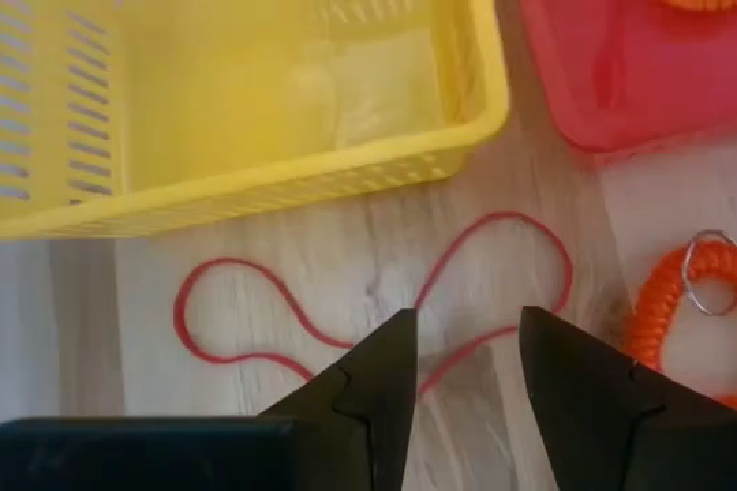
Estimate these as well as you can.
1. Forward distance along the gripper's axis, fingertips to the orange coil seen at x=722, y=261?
19 mm.
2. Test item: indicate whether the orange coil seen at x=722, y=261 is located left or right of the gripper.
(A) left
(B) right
B
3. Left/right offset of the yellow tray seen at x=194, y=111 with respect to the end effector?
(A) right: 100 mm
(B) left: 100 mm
B
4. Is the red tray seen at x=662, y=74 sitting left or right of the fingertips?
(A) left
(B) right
B
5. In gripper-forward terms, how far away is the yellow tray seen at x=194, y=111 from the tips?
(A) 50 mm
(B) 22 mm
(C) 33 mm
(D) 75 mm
D
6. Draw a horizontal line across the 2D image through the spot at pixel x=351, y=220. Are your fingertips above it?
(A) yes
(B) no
B
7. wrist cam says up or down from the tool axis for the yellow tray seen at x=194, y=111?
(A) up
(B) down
A
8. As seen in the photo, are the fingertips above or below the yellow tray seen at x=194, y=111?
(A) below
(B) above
A
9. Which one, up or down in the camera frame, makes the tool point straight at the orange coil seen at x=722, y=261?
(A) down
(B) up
B
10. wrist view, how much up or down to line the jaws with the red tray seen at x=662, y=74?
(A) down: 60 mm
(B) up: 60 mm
B
